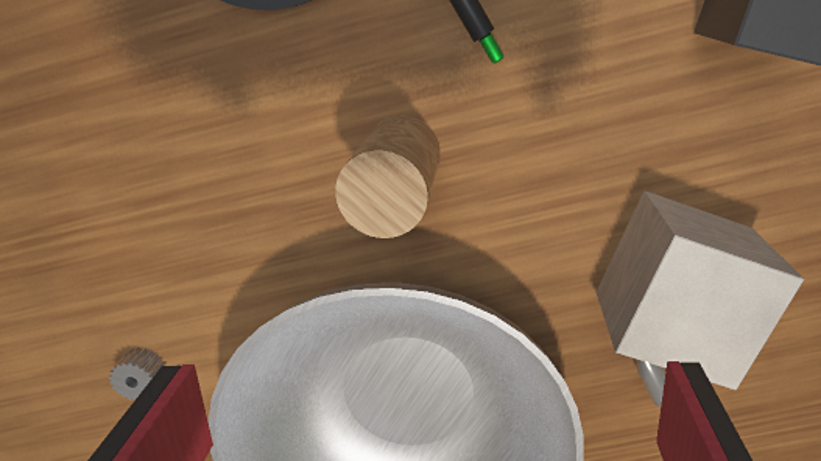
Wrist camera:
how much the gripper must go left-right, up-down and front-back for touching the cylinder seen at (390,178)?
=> Reaching the cylinder seen at (390,178) means the fingers travel 0.8 inches left, 0.6 inches up and 3.9 inches forward.
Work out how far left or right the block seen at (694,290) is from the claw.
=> The left/right displacement of the block seen at (694,290) relative to the tool tip is 3.4 inches right.
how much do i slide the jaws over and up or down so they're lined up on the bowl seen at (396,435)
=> Lining up the fingers on the bowl seen at (396,435) means moving them 1.3 inches left and 5.4 inches down.
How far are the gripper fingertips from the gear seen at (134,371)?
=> The gear seen at (134,371) sits 9.0 inches from the gripper's fingertips.
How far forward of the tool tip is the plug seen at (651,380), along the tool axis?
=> The forward offset of the plug seen at (651,380) from the gripper's fingertips along the gripper's pointing direction is 5.6 inches.
